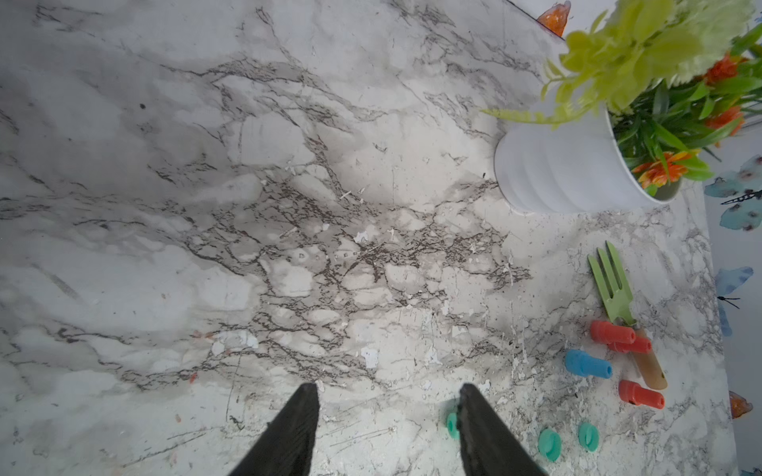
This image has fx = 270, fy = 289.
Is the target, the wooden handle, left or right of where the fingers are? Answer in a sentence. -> From the hand's current position, the wooden handle is to the right.
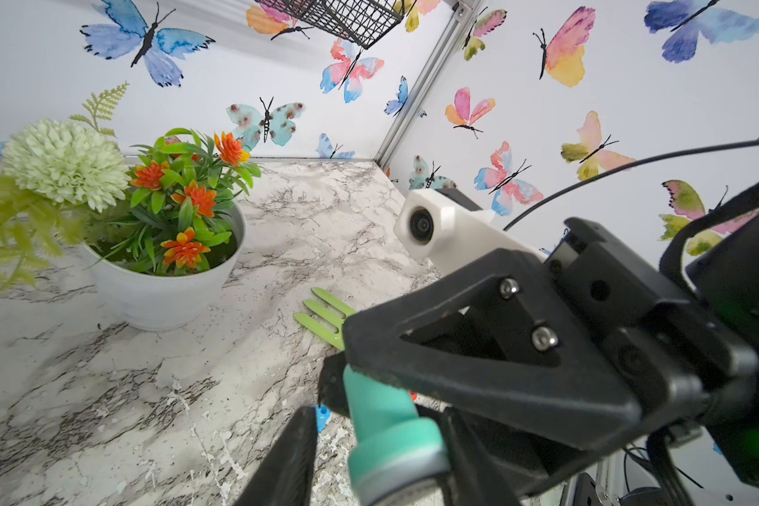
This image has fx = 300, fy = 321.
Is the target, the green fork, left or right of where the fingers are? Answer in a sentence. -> From the hand's current position, the green fork is to the left.
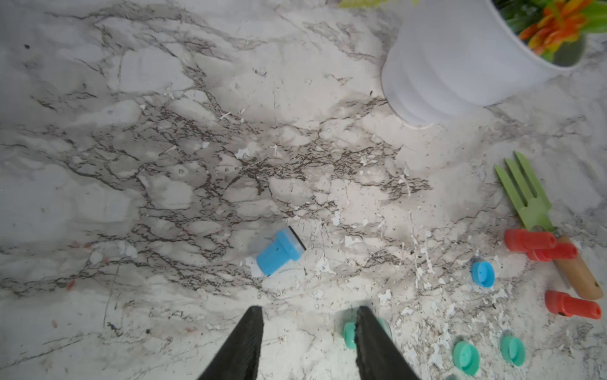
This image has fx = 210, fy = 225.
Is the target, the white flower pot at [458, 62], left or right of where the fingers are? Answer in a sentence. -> From the hand's current position, the white flower pot is to the right.
